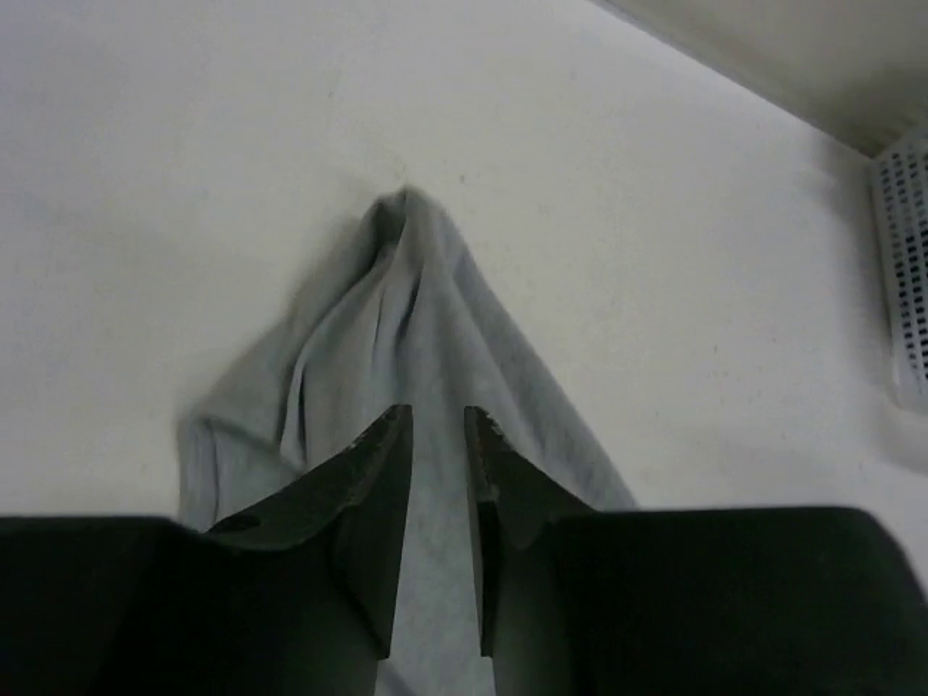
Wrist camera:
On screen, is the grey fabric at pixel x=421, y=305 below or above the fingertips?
above

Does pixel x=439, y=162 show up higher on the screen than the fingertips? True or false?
true

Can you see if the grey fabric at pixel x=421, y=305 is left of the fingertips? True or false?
true

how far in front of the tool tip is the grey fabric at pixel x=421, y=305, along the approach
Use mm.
approx. 138 mm

